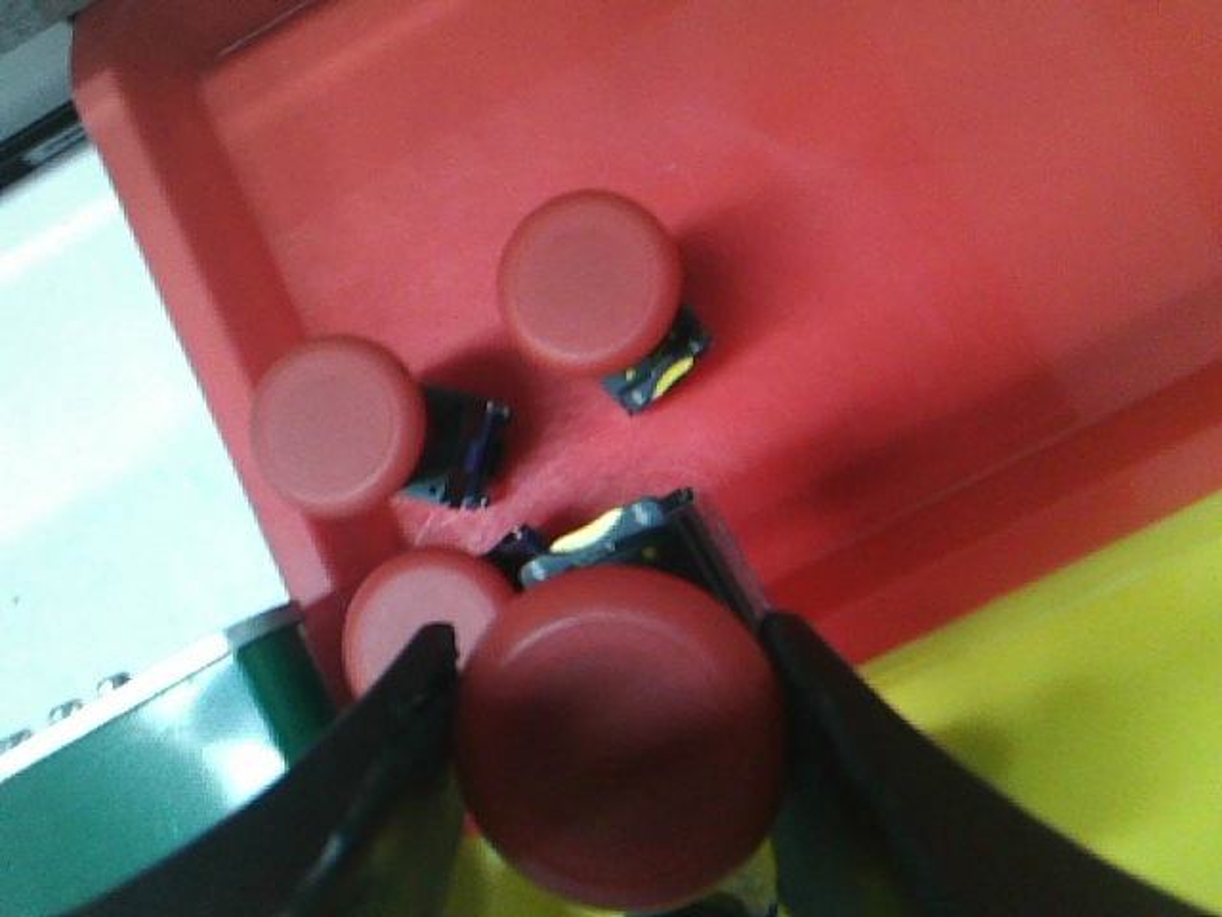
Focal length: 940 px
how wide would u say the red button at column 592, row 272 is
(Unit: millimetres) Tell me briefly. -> Best guess: 37 mm.
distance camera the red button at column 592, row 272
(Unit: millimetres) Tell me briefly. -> Maybe 190 mm.
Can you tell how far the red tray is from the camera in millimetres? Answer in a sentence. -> I'd say 253 mm.
